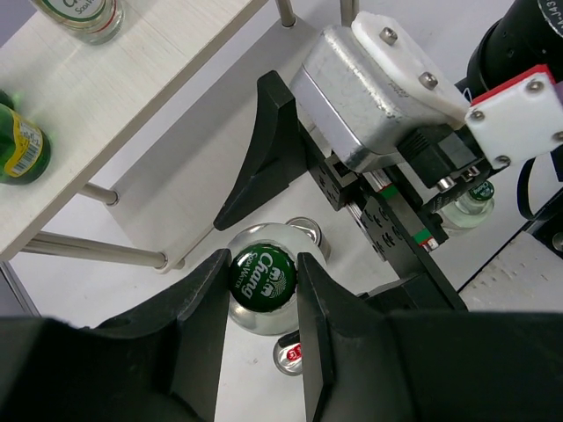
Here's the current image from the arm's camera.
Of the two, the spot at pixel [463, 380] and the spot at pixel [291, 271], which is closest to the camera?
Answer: spot at pixel [463, 380]
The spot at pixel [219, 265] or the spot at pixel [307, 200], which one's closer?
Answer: spot at pixel [219, 265]
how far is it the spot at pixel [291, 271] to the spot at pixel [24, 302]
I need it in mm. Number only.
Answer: 819
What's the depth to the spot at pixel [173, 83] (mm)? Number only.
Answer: 315
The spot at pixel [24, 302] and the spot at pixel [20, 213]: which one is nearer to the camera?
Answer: spot at pixel [20, 213]
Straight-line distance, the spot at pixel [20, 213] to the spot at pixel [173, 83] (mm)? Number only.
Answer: 188
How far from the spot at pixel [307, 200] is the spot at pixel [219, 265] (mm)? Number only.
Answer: 501
